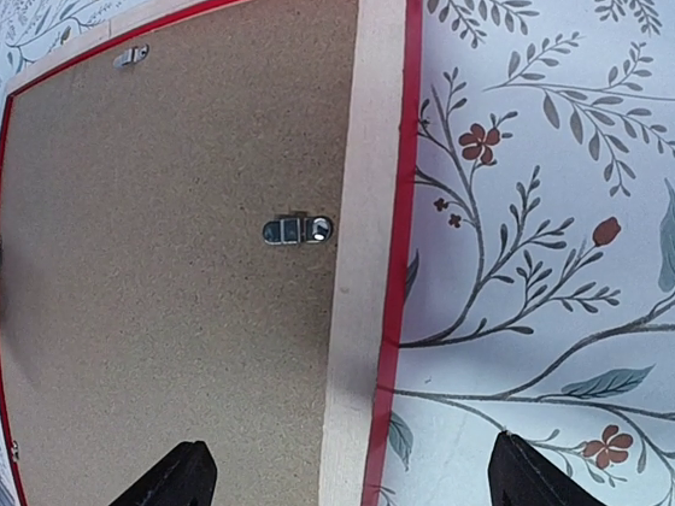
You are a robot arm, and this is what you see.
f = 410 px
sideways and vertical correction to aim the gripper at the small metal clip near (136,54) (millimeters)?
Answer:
left 103 mm, up 105 mm
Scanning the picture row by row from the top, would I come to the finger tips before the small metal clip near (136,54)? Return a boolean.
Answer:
false
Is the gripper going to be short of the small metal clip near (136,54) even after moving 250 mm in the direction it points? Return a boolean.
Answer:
false
